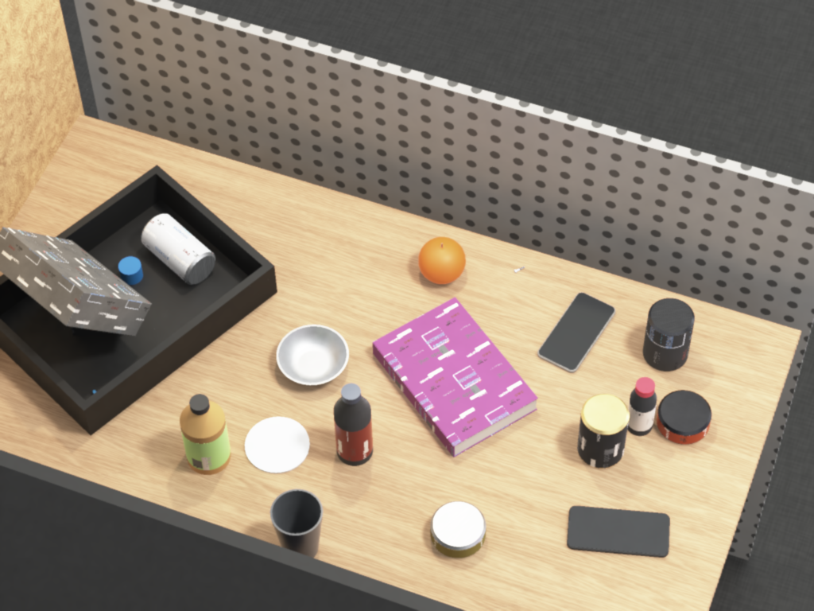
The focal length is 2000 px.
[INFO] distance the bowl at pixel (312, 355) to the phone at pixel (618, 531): 0.58 m
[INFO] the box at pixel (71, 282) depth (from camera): 3.08 m
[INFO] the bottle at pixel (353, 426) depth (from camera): 3.05 m
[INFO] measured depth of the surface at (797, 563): 4.08 m
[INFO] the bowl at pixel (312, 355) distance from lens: 3.26 m
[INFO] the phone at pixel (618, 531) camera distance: 3.06 m
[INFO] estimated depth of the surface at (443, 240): 3.31 m
